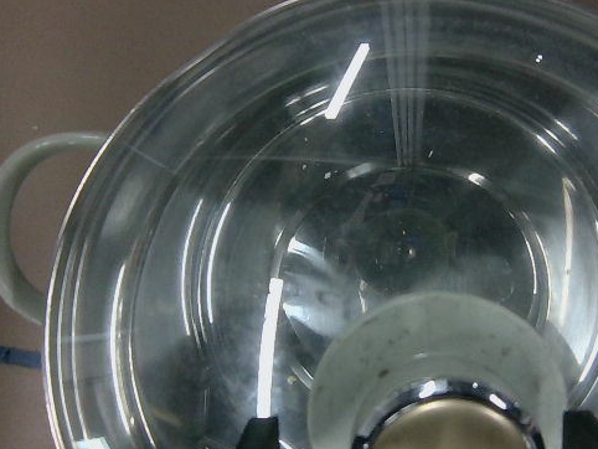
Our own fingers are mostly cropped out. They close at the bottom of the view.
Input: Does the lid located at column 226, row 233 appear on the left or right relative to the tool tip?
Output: Relative to my fingers, the lid located at column 226, row 233 is on my left.
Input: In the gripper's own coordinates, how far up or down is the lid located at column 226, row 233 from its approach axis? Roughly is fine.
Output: The gripper's vertical error to the lid located at column 226, row 233, expressed in its own frame, is 4 cm up.
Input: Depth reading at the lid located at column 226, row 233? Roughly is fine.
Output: From where the picture was taken, the lid located at column 226, row 233 is about 25 cm away.
